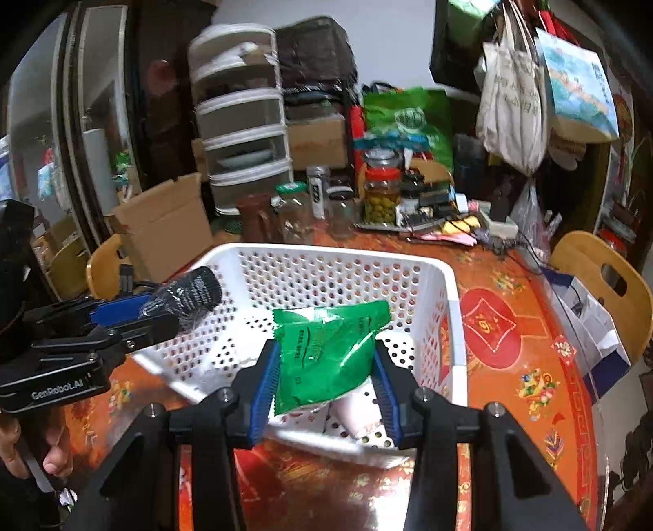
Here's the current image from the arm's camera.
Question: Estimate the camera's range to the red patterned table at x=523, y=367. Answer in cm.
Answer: About 25.0 cm

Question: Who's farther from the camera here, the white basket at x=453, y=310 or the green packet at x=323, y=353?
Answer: The white basket

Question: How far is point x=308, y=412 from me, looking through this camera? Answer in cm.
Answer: About 24.2 cm

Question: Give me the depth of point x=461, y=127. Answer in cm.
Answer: About 86.4 cm

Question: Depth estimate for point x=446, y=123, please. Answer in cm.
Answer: About 81.2 cm

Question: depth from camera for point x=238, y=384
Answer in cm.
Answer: About 8.4 cm

